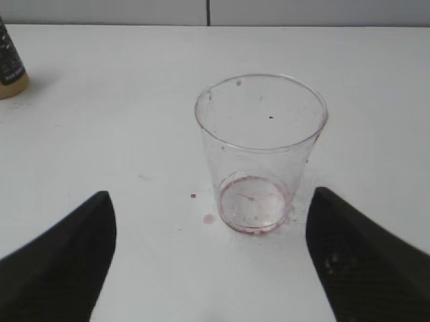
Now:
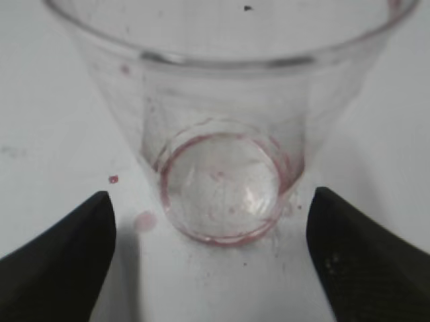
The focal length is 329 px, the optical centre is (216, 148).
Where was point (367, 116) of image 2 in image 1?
[344, 173]
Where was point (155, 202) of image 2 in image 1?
[215, 209]
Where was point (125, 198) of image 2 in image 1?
[199, 206]
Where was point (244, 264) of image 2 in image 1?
[260, 244]
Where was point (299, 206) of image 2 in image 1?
[295, 220]
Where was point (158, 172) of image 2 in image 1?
[218, 194]
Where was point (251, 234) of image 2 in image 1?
[265, 228]
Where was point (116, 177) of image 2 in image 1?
[194, 195]
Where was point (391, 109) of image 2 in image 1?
[360, 170]
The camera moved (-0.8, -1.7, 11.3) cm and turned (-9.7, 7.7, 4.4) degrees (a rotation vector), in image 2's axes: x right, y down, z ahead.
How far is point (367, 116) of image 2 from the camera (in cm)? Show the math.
Match in image 1: (344, 173)
Lens distortion: small
With the camera's turn undone = (344, 173) rotated by (9.7, -7.7, -4.4) degrees = (295, 109)
Parallax in x = 295 - 367 = -72 px
Pixels from centre = 295 - 216 = 79 px
Depth = (focal length × move right - pixels from centre × move ahead) / parallax = (329 × (-0.8) - 79 × 11.3) / (-72) = (-263.2 - 892.7) / (-72) = -1155.9 / (-72) = 16.1 cm
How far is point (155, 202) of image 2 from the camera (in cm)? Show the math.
Match in image 1: (215, 209)
Lens distortion: small
With the camera's turn undone = (215, 209) rotated by (9.7, -7.7, -4.4) degrees = (173, 154)
Parallax in y = 154 - 202 = -48 px
Pixels from centre = 154 - 148 = 6 px
Depth = (focal length × move down - pixels from centre × move ahead) / parallax = (329 × (-1.7) - 6 × 11.3) / (-48) = (-559.3 - 67.8) / (-48) = -627.1 / (-48) = 13.1 cm
